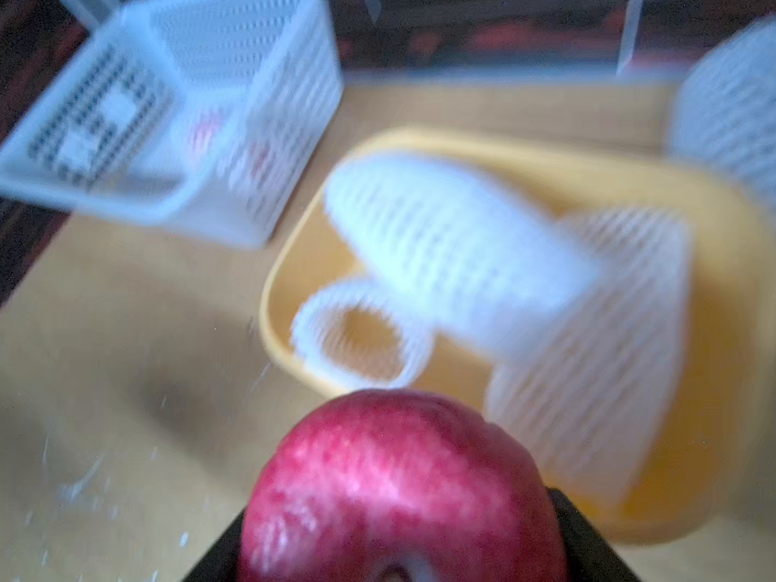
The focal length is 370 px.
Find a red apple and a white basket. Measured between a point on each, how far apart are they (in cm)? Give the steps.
Red apple: pixel (401, 531), depth ≈ 6.6 cm
White basket: pixel (121, 149), depth ≈ 46.7 cm
Gap across the image ≈ 41.6 cm
Depth gap = 46.7 - 6.6 = 40.1 cm
Total distance = sqrt(gap across the image^2 + depth gap^2) = sqrt(41.6^2 + 40.1^2) = 57.8 cm
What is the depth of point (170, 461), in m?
0.284
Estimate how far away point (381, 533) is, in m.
0.066
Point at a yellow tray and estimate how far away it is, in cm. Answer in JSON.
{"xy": [740, 267], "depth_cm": 15.8}
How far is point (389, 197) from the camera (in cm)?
16.6
